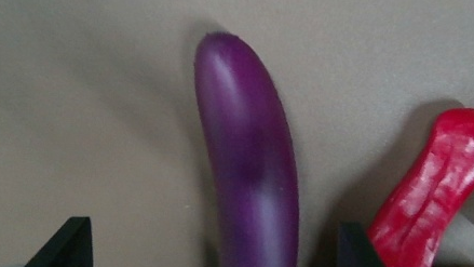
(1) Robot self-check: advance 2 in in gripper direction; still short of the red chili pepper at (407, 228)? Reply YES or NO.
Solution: NO.
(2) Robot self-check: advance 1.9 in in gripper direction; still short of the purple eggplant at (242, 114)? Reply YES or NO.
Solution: NO.
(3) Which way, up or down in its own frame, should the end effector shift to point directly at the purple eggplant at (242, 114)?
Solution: up
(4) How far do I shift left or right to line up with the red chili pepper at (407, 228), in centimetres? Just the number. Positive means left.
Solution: -8.9
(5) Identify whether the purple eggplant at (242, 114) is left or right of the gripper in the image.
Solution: right
